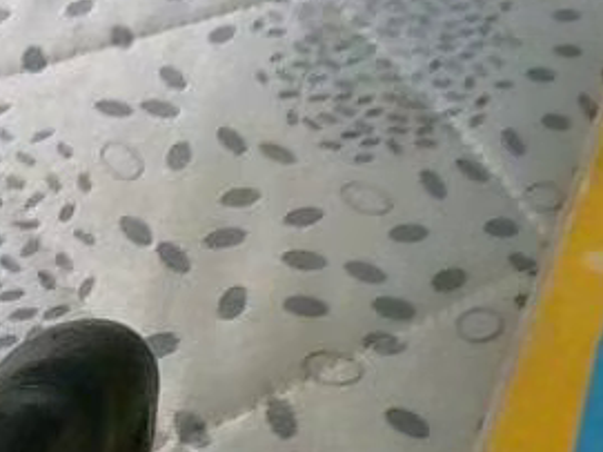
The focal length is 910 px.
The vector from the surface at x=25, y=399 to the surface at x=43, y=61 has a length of 0.163 m.
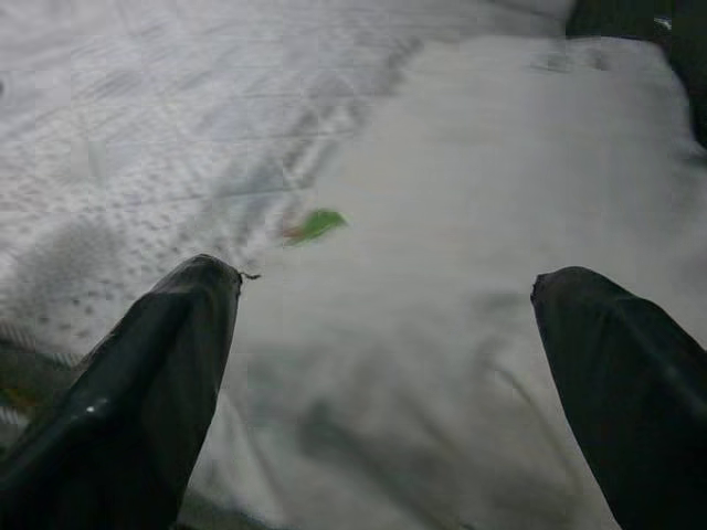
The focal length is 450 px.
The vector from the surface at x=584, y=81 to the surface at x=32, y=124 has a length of 0.580 m.
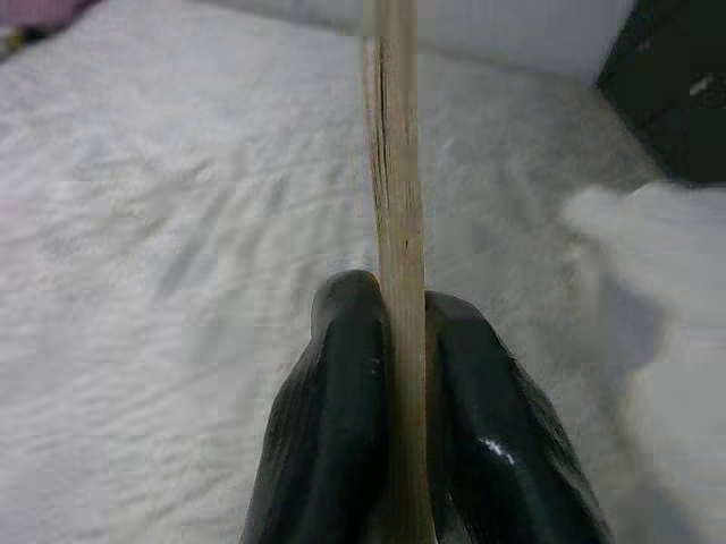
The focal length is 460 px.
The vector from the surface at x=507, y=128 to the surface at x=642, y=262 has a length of 0.559 m.
